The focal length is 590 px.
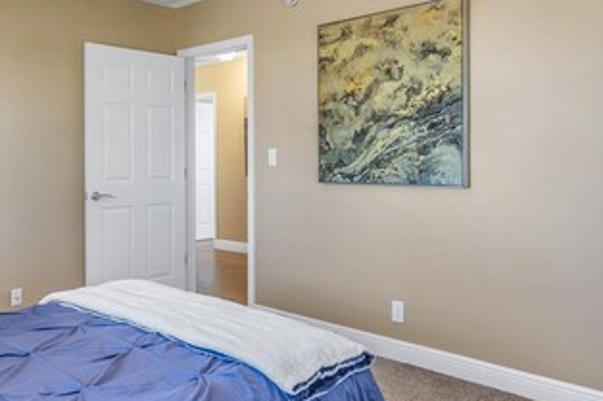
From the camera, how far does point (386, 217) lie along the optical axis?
3552 mm

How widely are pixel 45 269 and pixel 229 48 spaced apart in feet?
6.84

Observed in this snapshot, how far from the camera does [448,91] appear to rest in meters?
3.19

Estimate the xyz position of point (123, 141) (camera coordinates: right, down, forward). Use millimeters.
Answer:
(-1329, -452, 4551)

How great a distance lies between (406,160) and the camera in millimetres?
3409

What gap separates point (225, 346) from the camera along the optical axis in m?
1.76

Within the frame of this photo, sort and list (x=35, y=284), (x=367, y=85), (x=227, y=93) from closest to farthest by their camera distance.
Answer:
(x=367, y=85) → (x=35, y=284) → (x=227, y=93)

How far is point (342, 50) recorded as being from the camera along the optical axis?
3720mm

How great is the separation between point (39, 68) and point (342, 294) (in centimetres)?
262

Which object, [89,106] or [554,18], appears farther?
[89,106]

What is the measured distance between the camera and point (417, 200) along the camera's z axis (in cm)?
339

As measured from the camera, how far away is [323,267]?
3943mm

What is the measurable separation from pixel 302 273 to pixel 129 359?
7.80ft

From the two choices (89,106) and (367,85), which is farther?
(89,106)

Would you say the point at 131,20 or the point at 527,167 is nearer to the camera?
the point at 527,167

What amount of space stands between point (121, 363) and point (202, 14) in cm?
363

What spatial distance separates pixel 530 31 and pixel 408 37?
0.72 m

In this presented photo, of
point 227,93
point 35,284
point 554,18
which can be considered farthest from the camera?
point 227,93

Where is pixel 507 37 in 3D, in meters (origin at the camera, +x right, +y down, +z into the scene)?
(1.06, -0.84, 2.96)

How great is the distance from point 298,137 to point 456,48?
1318 millimetres

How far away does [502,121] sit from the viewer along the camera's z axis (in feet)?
9.84

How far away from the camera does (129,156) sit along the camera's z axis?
459 centimetres

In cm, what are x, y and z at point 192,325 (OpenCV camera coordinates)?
(-35, 41, 196)
